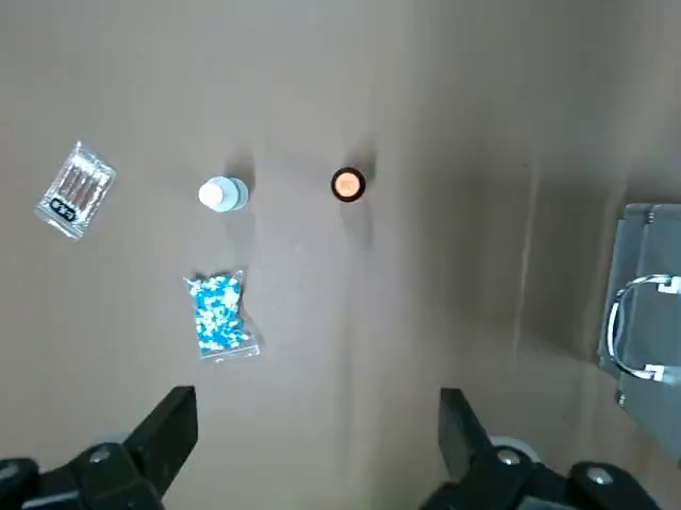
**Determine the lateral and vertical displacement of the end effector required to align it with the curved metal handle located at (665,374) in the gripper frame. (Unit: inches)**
Right: 13.2 inches; down: 3.9 inches

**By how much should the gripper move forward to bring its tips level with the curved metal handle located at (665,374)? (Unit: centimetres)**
25.9 centimetres

